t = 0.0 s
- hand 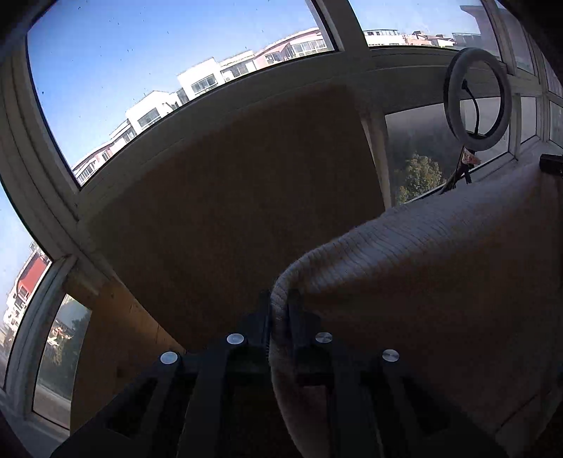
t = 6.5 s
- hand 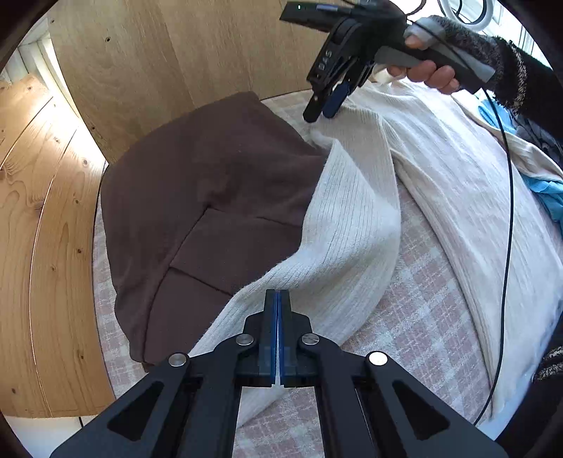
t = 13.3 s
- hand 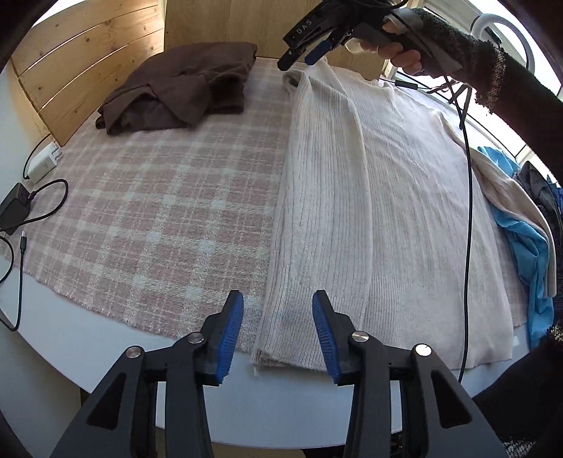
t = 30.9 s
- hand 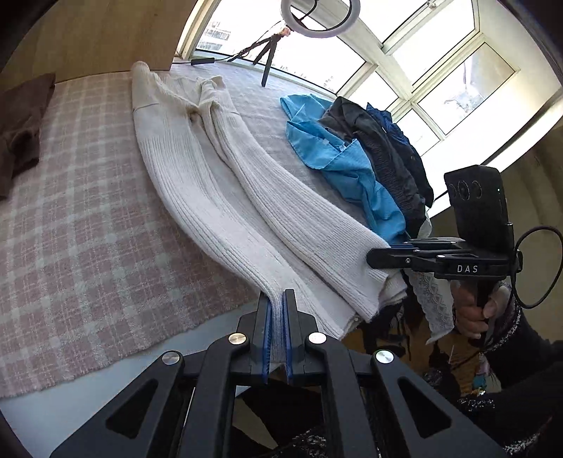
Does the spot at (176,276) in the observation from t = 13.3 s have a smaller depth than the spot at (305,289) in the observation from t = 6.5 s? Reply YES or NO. NO.
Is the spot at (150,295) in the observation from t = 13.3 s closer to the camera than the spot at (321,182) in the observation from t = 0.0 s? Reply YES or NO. YES.
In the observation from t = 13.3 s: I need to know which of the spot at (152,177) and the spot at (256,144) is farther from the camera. The spot at (256,144).
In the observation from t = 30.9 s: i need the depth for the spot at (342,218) ~19.1 cm.
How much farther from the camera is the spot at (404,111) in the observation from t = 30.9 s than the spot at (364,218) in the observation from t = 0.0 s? 110.7 cm.
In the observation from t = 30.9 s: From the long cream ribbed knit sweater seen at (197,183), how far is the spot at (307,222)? ~11.1 cm.
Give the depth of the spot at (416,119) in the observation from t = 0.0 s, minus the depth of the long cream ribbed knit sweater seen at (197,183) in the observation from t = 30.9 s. 21.7 cm.
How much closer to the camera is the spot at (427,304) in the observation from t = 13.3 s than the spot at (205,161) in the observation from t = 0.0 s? 14.2 cm.
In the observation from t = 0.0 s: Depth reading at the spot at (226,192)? ~32.1 cm.
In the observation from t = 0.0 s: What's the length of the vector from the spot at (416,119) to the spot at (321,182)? ~36.5 cm.
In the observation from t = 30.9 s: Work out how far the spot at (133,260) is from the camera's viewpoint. ~17.1 cm.
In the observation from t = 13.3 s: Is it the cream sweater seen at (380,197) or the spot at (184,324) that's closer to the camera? The spot at (184,324).
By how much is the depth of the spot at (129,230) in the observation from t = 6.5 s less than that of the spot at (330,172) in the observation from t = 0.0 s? 16.8 cm.
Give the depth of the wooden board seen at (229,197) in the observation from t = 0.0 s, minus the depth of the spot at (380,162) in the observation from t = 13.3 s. 10.0 cm.
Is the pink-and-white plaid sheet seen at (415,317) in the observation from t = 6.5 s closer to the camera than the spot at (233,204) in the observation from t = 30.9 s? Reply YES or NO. YES.
